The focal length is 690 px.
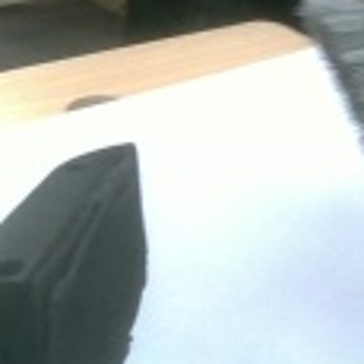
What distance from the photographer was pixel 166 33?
1565 mm

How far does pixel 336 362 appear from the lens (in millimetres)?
292

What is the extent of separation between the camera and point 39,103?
1.599 feet

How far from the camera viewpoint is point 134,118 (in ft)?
1.466

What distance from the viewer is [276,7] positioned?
134.2 cm

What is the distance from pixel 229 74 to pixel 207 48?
0.087m

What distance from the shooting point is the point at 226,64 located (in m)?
0.568

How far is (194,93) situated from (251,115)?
0.045 m

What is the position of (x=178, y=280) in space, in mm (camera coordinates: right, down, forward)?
(0, 45, 327)

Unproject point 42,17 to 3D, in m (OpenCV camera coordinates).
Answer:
(-0.358, -0.436, 1.871)

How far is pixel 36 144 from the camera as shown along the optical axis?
41.2 centimetres

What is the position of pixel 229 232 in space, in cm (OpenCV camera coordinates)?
(2.6, 2.6, 36.0)

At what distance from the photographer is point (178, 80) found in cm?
53.7

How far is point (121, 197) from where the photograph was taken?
88 millimetres

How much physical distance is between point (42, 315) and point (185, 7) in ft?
4.855
